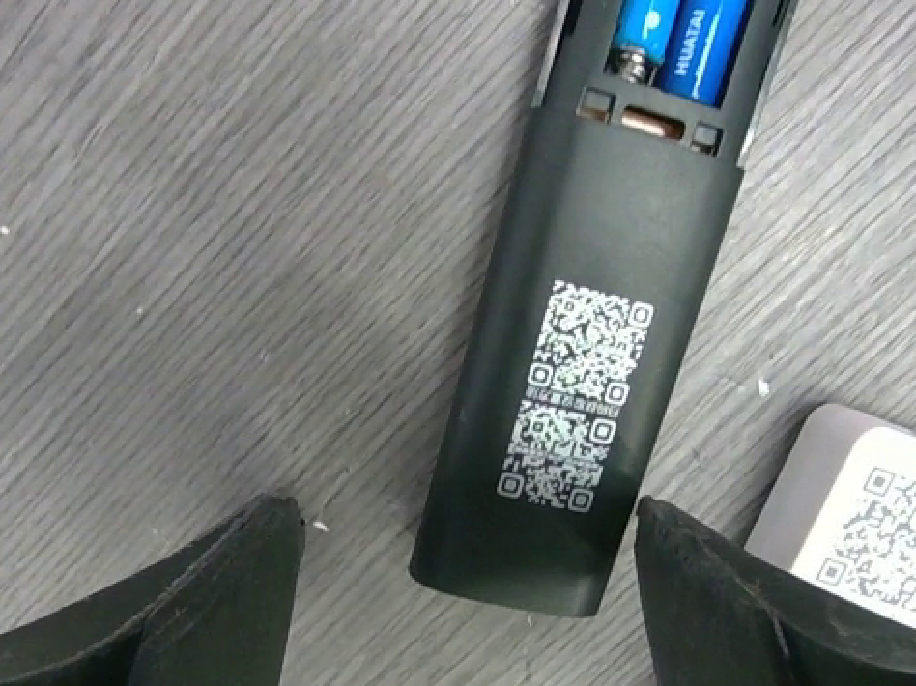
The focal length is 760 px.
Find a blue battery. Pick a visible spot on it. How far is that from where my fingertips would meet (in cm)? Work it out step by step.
Where the fingertips would meet: at (467, 514), depth ≈ 14.9 cm
Blue battery: at (708, 29), depth ≈ 12.5 cm
Ahead = object depth − fingertip depth = 12.5 − 14.9 = -2.4 cm
Right of the fingertips ≈ 4.1 cm
Down from the fingertips ≈ -8.3 cm
Straight-line distance = √(ahead² + right² + down²) = √((-2.4)² + 4.1² + (-8.3)²) = 9.6 cm
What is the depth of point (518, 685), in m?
0.17
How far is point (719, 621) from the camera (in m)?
0.10
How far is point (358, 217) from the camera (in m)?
0.14
